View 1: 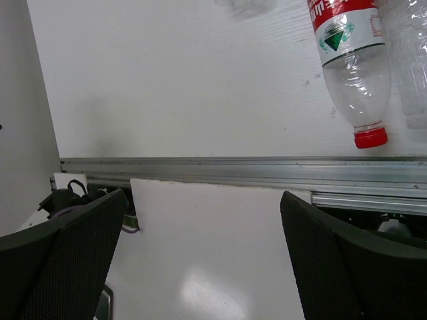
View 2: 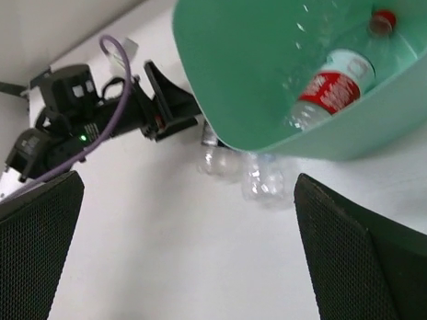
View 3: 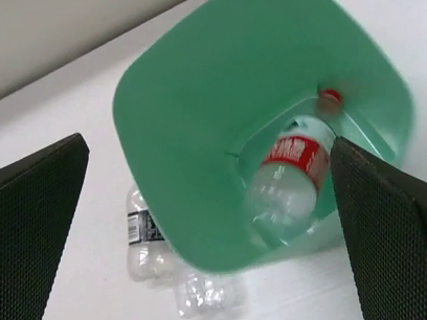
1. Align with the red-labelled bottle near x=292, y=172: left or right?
Right.
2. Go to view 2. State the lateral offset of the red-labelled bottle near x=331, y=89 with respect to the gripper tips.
5.8 inches to the right.
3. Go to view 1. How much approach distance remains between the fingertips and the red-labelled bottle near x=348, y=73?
About 7.0 inches.
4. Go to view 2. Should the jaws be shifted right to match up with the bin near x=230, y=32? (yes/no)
Yes.
